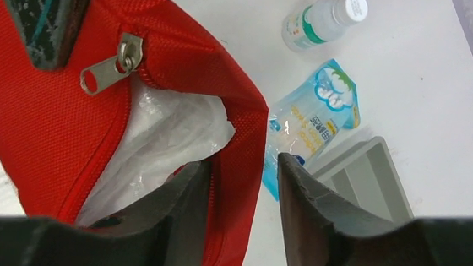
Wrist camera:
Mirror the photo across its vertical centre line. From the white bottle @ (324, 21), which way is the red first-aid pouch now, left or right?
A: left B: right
B
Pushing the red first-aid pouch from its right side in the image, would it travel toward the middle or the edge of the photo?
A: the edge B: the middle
A
